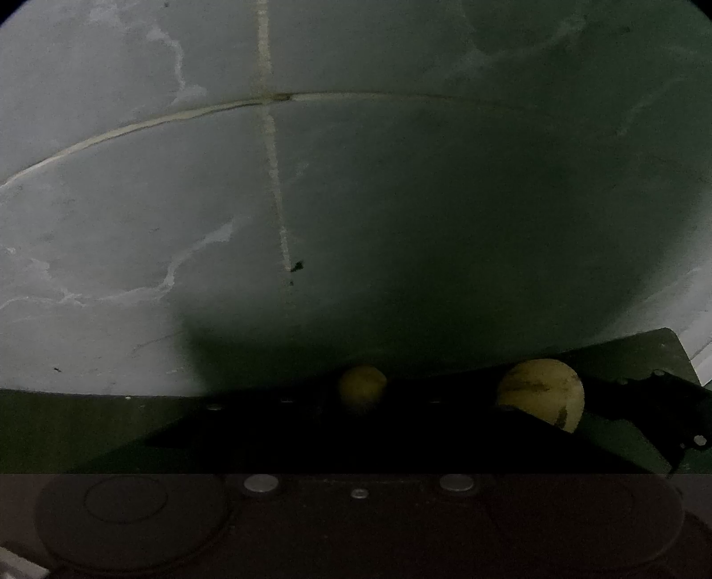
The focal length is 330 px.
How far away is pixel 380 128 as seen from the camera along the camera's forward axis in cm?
6.7

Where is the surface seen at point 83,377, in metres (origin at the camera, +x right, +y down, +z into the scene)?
(-0.141, 0.036, 0.124)

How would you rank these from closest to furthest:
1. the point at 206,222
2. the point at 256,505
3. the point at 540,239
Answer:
the point at 256,505
the point at 206,222
the point at 540,239

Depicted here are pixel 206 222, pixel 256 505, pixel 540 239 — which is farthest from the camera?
pixel 540 239

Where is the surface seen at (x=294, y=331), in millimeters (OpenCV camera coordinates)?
(-24, 9, 119)

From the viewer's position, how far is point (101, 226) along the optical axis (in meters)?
0.07

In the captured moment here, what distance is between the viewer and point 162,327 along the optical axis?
10.6cm

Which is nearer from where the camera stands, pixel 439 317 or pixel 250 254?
pixel 250 254

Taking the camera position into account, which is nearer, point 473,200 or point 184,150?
point 184,150

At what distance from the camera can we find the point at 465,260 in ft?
0.34

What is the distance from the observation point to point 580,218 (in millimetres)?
95

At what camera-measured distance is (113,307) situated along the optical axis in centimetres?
9.3

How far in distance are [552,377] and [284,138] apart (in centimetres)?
15.3

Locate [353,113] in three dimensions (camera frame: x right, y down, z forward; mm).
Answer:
(-1, -42, 63)

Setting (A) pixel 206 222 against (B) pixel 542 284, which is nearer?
(A) pixel 206 222

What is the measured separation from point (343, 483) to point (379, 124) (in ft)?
0.25

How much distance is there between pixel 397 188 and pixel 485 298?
0.06 m

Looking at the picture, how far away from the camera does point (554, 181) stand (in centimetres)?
8.2

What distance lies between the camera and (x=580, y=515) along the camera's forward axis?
0.145 ft

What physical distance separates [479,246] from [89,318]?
141 millimetres

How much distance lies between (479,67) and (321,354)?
4.46 inches

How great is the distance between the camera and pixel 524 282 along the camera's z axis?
11.8 cm

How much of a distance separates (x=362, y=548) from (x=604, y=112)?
121 millimetres
